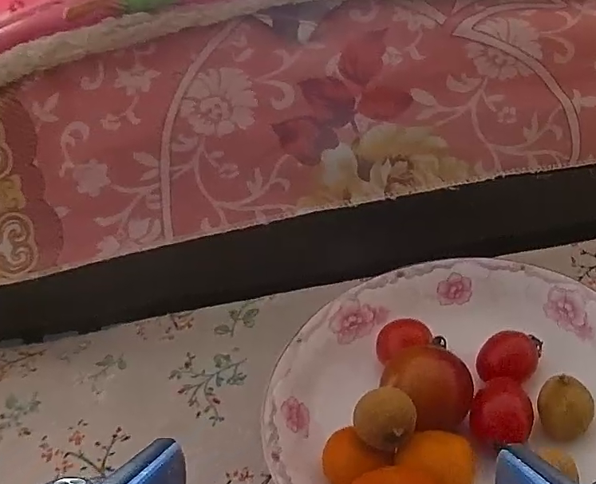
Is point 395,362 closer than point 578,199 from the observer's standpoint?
Yes

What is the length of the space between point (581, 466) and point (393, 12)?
255 mm

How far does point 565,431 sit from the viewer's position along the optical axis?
234 mm

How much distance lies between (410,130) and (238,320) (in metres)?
0.153

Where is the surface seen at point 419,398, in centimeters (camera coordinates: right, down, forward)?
(5.1, 6.6, 24.5)

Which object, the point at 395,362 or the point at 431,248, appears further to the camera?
the point at 431,248

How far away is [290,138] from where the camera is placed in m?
0.336

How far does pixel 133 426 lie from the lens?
0.310m

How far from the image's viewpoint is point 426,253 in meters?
0.365

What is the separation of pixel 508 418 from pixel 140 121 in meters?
0.253

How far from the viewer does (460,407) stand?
9.63 inches

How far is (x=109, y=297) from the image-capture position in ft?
1.236

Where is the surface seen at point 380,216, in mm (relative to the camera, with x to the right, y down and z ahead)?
(48, -15, 353)

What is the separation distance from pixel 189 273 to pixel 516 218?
0.677 ft

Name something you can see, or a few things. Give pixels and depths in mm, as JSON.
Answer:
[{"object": "bigger reddish fruit", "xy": [430, 387], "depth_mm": 245}, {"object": "pink floral quilt", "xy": [346, 112], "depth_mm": 332}, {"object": "floral-cloth table", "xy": [67, 399], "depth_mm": 336}]

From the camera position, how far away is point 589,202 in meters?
0.348

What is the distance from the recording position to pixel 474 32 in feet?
1.022
